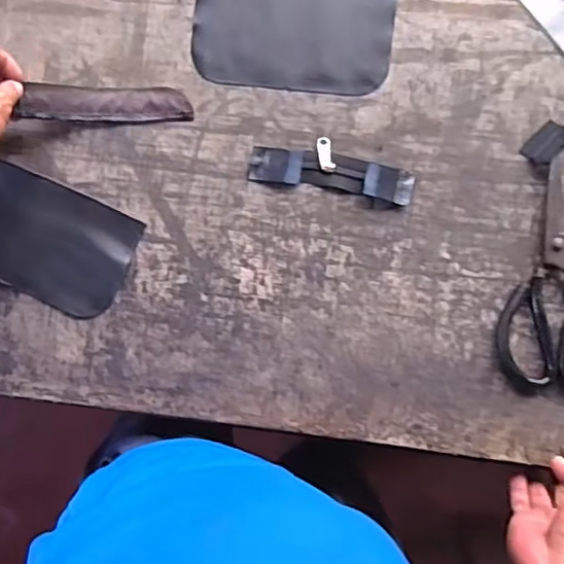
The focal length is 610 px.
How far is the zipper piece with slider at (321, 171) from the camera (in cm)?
58.1
